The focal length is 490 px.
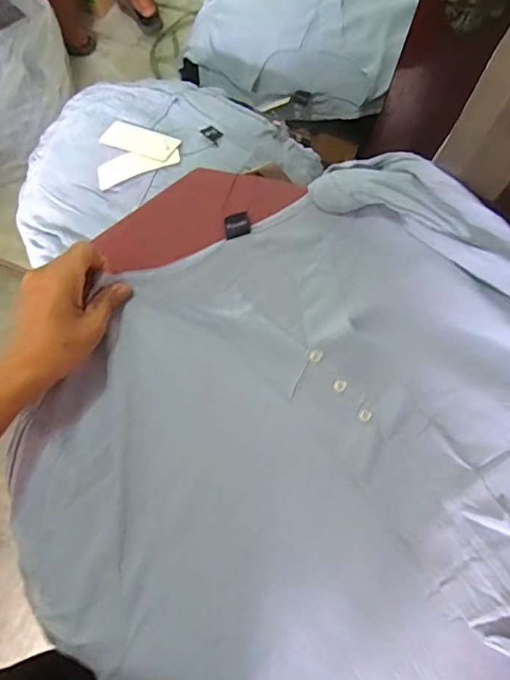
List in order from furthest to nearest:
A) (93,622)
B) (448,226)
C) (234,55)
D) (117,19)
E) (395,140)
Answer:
(117,19)
(234,55)
(395,140)
(448,226)
(93,622)

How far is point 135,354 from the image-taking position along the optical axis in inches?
16.59

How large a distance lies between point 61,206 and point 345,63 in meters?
0.51

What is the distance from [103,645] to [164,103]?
2.227 feet

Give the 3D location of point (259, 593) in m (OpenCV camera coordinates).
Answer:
(0.003, 0.189, 0.372)

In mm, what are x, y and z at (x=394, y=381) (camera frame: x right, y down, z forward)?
(117, 35, 412)

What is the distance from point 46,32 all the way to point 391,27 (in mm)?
951

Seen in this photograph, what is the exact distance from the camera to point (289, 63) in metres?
0.82

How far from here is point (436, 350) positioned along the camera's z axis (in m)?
0.42

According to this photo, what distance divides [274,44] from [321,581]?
814 mm

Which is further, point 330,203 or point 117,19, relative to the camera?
point 117,19

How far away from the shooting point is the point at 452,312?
423 millimetres

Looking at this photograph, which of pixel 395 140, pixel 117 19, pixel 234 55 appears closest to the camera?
pixel 395 140

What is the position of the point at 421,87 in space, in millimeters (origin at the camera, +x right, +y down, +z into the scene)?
(214, -324, 620)

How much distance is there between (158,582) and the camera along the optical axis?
14.74 inches

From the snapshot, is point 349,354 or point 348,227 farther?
point 348,227

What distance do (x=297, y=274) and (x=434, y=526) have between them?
9.28 inches

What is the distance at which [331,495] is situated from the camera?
38.7 centimetres

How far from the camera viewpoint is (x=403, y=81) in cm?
63.2

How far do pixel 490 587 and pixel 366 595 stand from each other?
9.2cm

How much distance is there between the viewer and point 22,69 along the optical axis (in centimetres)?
127.6

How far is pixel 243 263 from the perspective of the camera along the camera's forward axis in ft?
1.49

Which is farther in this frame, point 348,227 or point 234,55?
point 234,55
